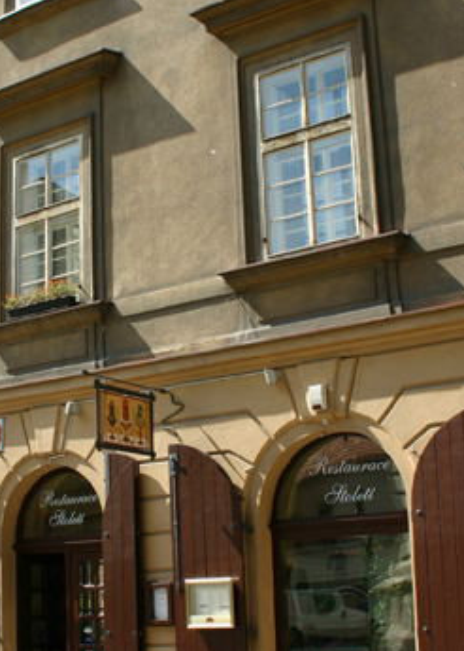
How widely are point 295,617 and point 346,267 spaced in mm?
3344

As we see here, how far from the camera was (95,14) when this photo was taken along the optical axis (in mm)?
13443

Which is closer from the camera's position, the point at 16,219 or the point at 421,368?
the point at 421,368

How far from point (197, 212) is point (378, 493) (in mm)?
3544

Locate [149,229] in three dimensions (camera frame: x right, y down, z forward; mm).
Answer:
(-895, -1049, 12392)

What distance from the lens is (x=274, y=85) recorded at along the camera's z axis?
1171 cm

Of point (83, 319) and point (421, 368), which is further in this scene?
point (83, 319)

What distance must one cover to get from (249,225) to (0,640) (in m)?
5.54

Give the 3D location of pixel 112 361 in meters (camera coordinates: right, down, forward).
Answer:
(-1.31, 0.39, 12.43)

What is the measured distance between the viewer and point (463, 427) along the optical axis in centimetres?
975

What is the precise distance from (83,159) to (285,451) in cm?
439

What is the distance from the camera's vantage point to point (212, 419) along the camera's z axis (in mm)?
11463

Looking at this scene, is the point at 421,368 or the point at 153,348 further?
the point at 153,348

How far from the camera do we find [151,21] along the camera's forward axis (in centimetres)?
1283

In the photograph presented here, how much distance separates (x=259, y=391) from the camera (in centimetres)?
1117

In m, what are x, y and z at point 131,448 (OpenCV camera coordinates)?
(-0.99, 1.20, 11.13)

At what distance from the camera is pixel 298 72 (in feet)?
37.7

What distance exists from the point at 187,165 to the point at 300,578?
445cm

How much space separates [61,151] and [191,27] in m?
2.26

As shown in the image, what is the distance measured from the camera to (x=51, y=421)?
12725 mm

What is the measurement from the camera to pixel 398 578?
10266 millimetres
